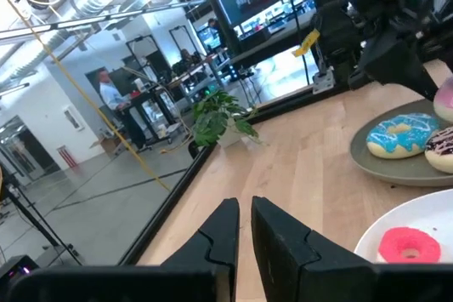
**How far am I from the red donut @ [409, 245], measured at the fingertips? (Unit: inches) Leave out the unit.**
7.8

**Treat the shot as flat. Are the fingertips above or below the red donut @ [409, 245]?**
above

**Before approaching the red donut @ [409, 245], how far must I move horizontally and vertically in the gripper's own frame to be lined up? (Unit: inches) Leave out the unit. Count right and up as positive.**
(5.9, -3.6)

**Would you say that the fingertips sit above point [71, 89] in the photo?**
no

